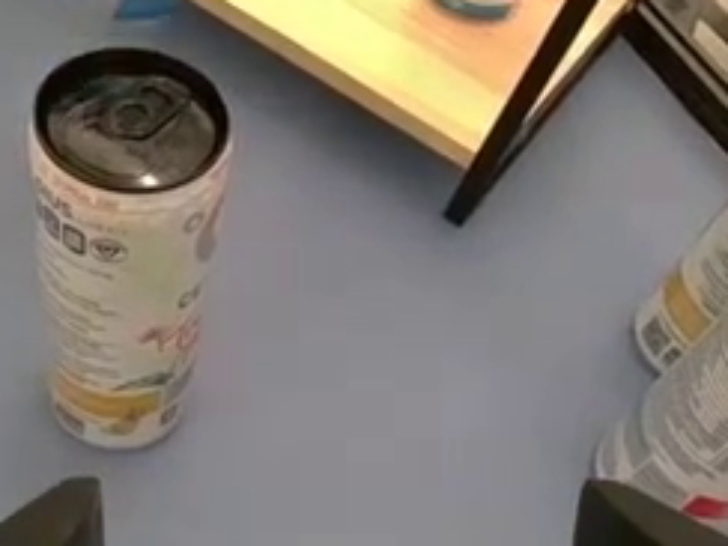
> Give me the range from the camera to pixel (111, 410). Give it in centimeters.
The camera is 34.0 centimeters from pixel (111, 410).
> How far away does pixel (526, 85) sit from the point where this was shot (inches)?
Approximately 16.3 inches.
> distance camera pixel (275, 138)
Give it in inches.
The camera is 19.2 inches from pixel (275, 138).
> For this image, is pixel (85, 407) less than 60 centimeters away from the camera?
yep
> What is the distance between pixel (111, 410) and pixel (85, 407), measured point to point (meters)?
Somewhere around 0.012 meters.
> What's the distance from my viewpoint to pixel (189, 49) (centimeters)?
It's roughly 51.1 centimeters from the lens.
